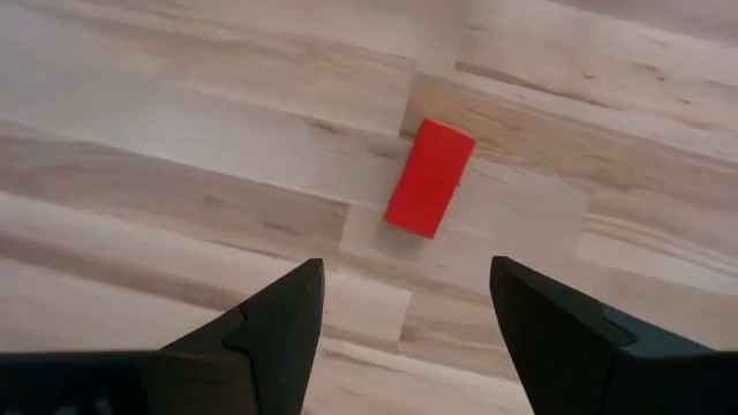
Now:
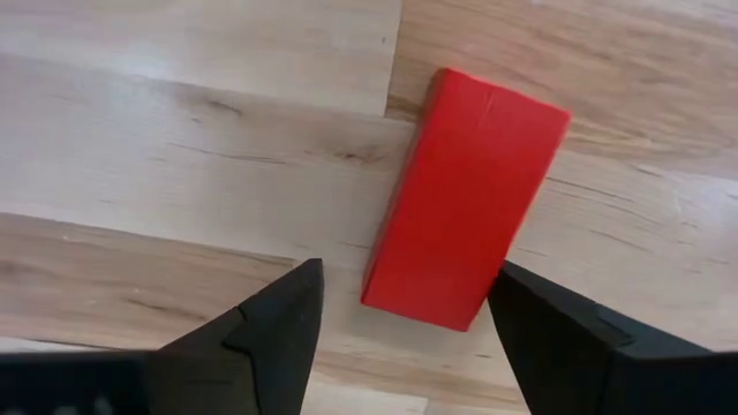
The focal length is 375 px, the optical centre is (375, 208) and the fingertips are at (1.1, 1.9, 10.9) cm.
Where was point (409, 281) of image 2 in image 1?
[406, 212]
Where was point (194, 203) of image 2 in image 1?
[308, 172]
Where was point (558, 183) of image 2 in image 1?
[478, 174]
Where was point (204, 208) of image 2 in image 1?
[313, 175]
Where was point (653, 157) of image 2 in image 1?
[520, 164]
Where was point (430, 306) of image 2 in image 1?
[416, 226]
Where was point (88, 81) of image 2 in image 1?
[264, 112]
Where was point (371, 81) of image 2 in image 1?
[393, 121]
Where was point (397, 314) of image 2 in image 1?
[401, 227]
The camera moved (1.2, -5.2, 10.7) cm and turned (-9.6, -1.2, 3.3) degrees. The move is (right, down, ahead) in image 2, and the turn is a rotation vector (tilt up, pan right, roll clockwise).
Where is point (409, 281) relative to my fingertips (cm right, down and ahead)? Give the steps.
In image 1: (406, 212)
Lens distortion: small
With the camera's turn undone = (406, 212) rotated by (9.6, 1.2, -3.3) degrees = (413, 147)
Disparity in y = 147 - 281 = -134 px
Pixels from centre = 147 - 208 = -61 px
Depth = (focal length * move down - pixels from centre * move ahead) / disparity = (375 * (-5.2) - (-61) * 10.7) / (-134) = (-1950 - (-652.7)) / (-134) = -1297.3 / (-134) = 9.7 cm
Right of the camera = (x - centre x) * depth / focal length = (409 - 375) * 9.7 / 375 = 0.9 cm
Down from the camera = (y - centre y) * depth / focal length = (281 - 208) * 9.7 / 375 = 1.9 cm
From the fingertips = (right, down, depth) - fingertips = (0.9, 1.9, 9.7) - (1.1, 1.9, 10.9) = (-0.2, 0.0, -1.2) cm
Would closing now pinch that exact spot? yes
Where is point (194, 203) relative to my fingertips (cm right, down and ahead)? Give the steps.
In image 1: (308, 172)
Lens distortion: small
With the camera's turn undone = (308, 172) rotated by (9.6, 1.2, -3.3) degrees = (310, 111)
Disparity in x = 310 - 194 = 116 px
Pixels from centre = 310 - 375 = -65 px
Depth = (focal length * move right - pixels from centre * move ahead) / disparity = (375 * 1.2 - (-65) * 10.7) / 116 = (450 - (-695.5)) / 116 = 1145.5 / 116 = 9.9 cm
Right of the camera = (x - centre x) * depth / focal length = (194 - 375) * 9.9 / 375 = -4.8 cm
Down from the camera = (y - centre y) * depth / focal length = (203 - 208) * 9.9 / 375 = -0.1 cm
From the fingertips = (right, down, depth) - fingertips = (-4.8, -0.1, 9.9) - (1.1, 1.9, 10.9) = (-5.9, -2.0, -1.0) cm
Would closing now pinch that exact spot? no
